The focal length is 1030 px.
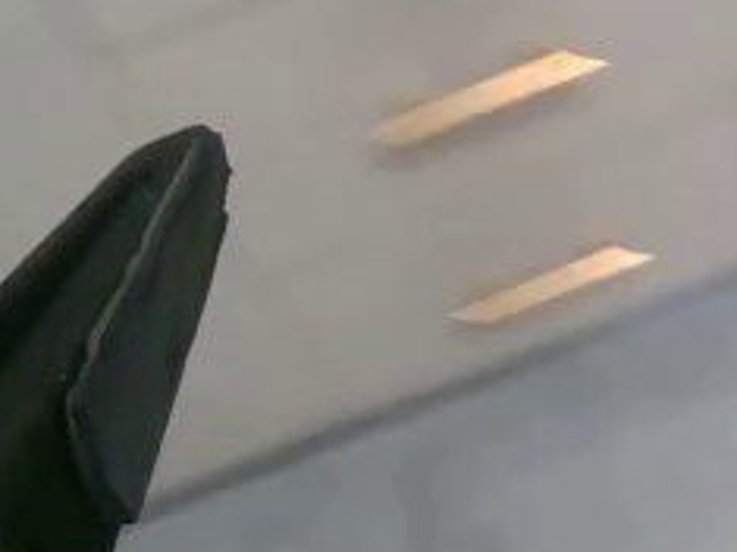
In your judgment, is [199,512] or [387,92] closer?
[387,92]

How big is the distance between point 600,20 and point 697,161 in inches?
7.62

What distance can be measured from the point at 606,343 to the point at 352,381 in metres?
0.26

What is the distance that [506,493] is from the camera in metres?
0.96

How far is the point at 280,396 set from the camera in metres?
0.91

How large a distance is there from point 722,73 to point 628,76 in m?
0.08

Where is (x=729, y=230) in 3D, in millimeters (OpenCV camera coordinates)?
(329, -40, 899)

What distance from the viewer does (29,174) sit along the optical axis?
2.233 feet

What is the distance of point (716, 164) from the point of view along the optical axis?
828 mm

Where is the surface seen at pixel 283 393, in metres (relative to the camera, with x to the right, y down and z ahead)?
(-0.068, 0.099, 0.912)

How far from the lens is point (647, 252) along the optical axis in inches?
35.18

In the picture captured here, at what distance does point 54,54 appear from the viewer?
61.9 cm

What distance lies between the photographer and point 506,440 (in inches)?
39.01

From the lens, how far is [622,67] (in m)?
0.72

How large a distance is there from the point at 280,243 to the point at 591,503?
1.266ft

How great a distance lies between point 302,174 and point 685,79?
294mm

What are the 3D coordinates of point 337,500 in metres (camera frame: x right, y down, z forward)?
(-0.025, 0.212, 1.017)

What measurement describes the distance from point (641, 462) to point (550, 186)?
301mm

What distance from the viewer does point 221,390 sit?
889mm
